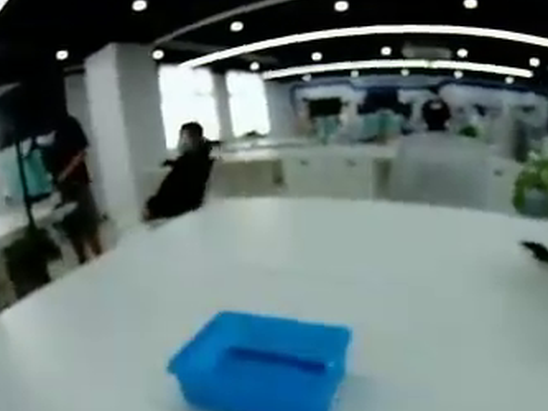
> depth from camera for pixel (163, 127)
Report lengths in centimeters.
I'd say 446.8 cm.
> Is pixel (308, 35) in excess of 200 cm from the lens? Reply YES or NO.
YES
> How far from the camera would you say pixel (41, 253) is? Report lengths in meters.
Roughly 2.052 m.
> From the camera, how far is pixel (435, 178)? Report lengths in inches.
Roughly 62.1 in from the viewpoint.
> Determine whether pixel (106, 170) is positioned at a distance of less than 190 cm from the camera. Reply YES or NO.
NO
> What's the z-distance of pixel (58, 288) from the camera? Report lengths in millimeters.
That's 701 mm.
